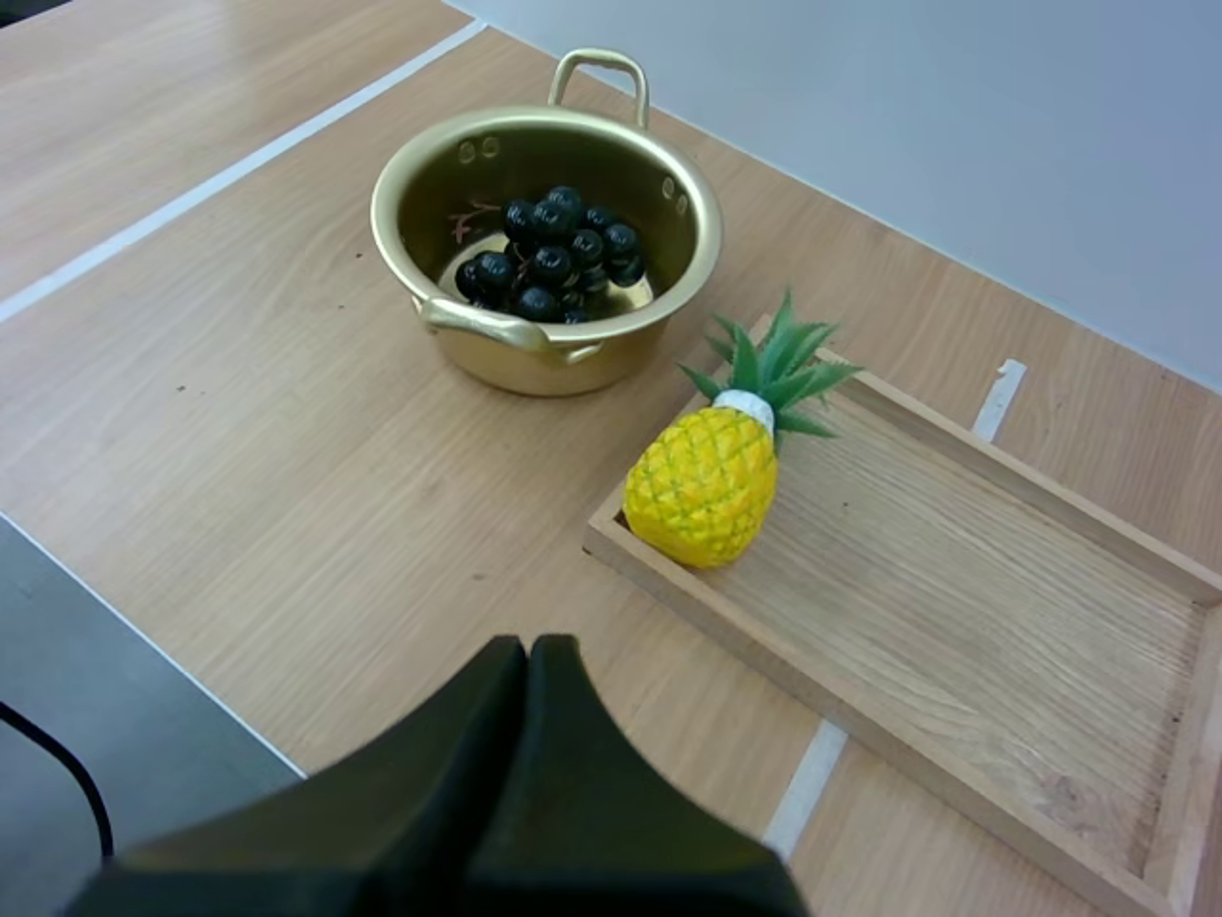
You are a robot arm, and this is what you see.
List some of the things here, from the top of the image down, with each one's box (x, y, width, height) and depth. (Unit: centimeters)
1. gold metal pot: [370, 50, 352, 345], 38.4 cm
2. black grape bunch: [456, 185, 189, 140], 35.7 cm
3. yellow toy pineapple: [624, 292, 235, 275], 28.7 cm
4. wooden tray: [586, 374, 636, 543], 32.6 cm

